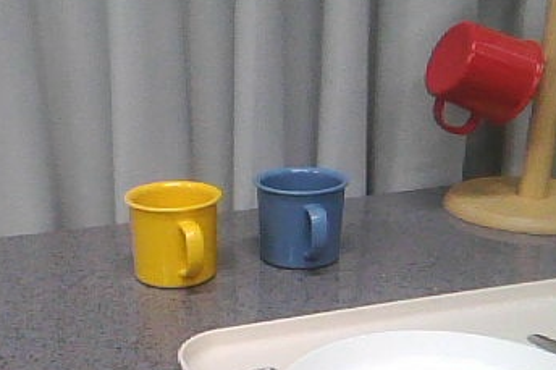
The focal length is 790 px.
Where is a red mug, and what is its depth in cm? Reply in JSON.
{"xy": [485, 70], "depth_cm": 68.0}
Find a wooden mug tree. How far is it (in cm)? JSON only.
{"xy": [532, 202], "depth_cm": 75.8}
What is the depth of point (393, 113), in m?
0.843
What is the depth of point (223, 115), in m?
0.805
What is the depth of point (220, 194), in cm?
63.8
